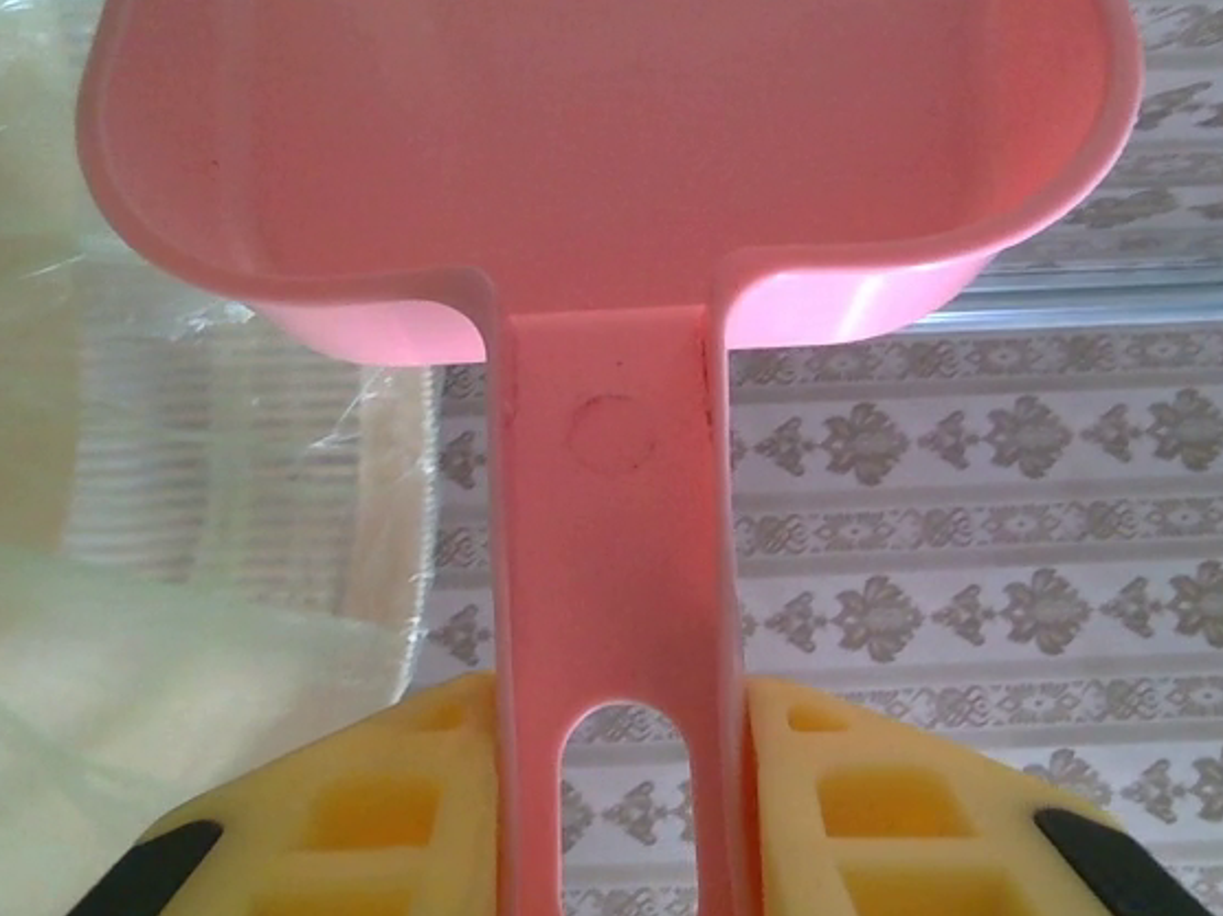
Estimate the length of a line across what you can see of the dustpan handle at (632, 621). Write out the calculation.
Actual size ≈ 2.4 cm
Edges: (496, 624), (735, 620)
Size in pixels = √((735 − 496)² + (624 − 620)²) = 239 px
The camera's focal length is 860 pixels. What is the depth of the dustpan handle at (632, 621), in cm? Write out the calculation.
Depth = focal length × actual size / size in pixels = 860 × 2.4 / 239 = 8.6 cm
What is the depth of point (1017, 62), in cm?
12.9
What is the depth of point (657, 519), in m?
0.089
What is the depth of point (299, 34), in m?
0.139
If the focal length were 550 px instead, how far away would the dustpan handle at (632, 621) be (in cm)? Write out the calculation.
Depth = focal length × actual size / size in pixels = 550 × 2.4 / 239 = 5.5 cm
